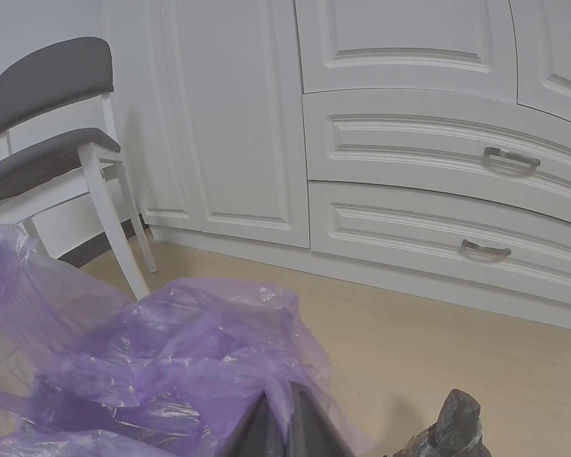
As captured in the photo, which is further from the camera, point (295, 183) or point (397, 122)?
point (295, 183)

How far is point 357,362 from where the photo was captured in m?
0.349

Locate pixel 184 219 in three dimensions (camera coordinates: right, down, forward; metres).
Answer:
(-0.365, -0.042, 0.783)

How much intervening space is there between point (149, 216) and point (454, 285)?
3.609 feet

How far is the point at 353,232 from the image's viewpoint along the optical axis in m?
0.513

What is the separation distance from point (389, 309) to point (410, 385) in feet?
0.646

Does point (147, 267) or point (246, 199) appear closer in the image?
point (246, 199)

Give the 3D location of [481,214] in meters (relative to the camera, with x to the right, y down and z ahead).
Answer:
(0.376, -0.043, 0.356)

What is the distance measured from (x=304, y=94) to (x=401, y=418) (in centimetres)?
60.7

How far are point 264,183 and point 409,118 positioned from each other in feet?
1.148

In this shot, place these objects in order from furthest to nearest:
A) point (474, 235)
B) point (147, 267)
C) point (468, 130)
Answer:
1. point (147, 267)
2. point (474, 235)
3. point (468, 130)

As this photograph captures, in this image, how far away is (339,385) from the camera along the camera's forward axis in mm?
313

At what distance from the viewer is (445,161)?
14.15 inches

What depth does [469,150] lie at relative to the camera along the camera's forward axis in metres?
0.330

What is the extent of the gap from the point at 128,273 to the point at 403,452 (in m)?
0.483

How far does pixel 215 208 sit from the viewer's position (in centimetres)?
68.8

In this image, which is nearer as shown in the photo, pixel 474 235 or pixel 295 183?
pixel 474 235

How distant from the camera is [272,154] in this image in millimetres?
525

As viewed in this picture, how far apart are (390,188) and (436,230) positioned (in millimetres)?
129

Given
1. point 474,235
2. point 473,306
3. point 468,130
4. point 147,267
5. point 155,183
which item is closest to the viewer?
point 468,130

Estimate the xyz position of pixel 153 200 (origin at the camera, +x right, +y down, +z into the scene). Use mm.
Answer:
(-523, -129, 831)

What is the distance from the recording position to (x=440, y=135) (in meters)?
0.347

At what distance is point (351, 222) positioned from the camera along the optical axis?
1.646 feet
